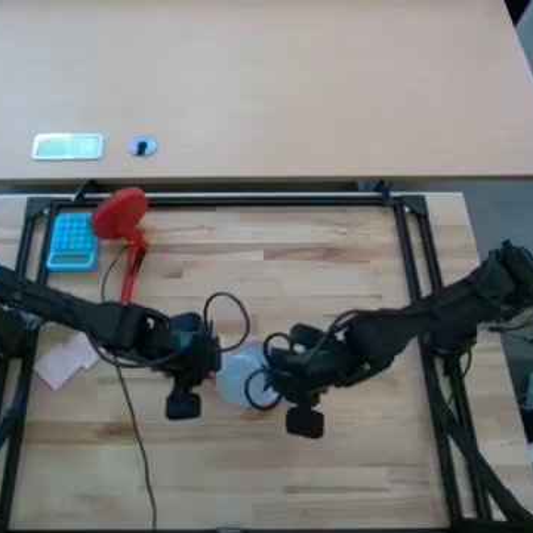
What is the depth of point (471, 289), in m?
0.631
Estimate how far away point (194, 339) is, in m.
0.684
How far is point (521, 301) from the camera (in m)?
0.651
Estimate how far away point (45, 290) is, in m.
0.664
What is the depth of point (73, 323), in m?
0.665
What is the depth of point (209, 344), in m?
0.714
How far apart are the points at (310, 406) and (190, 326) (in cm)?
24.4
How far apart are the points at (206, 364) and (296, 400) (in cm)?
17.4
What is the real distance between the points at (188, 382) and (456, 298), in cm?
43.7
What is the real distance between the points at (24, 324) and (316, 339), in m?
0.567
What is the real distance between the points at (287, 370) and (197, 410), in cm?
19.8
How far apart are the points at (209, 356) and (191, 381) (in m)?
0.113
